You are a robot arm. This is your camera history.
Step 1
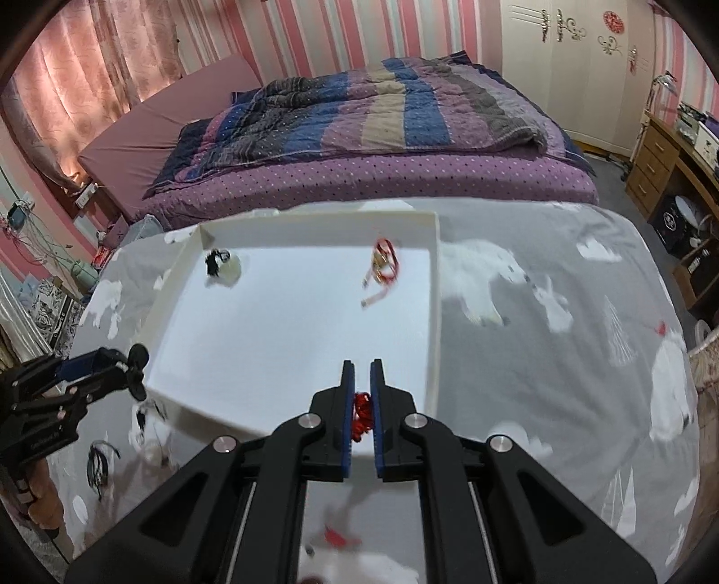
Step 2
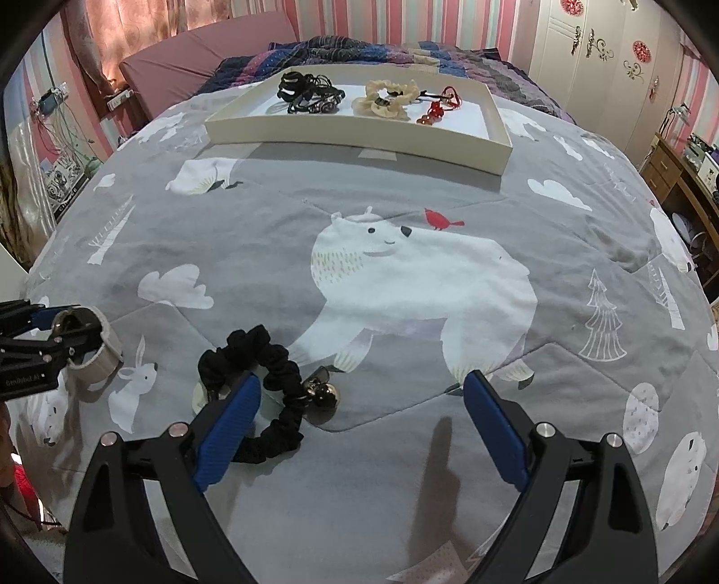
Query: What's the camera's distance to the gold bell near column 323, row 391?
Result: about 12.3 cm
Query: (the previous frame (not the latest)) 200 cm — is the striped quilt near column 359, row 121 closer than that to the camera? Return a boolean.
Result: true
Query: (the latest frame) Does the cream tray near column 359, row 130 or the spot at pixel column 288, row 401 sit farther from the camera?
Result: the cream tray near column 359, row 130
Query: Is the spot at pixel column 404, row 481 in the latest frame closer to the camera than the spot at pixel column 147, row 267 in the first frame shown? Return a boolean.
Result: true
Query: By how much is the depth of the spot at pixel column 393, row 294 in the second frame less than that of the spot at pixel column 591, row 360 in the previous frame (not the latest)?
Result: 3.6 cm
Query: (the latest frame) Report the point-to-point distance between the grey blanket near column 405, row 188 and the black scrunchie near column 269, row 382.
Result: about 17.1 cm
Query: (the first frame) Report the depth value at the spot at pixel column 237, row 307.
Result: about 29.6 cm
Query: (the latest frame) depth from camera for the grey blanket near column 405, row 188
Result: about 20.7 cm
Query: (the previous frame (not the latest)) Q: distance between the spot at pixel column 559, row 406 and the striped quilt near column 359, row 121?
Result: about 117.1 cm
